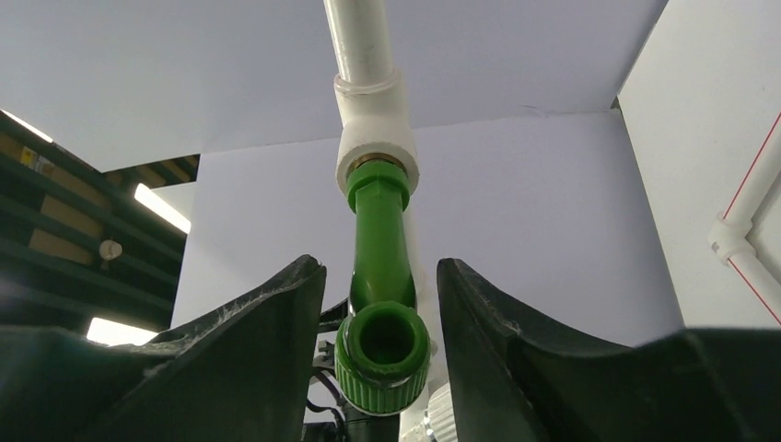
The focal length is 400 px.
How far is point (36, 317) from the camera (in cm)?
181.2
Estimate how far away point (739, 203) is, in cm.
42.9
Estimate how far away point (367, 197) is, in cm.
16.1
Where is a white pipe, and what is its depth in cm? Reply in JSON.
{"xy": [369, 40], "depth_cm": 16.8}
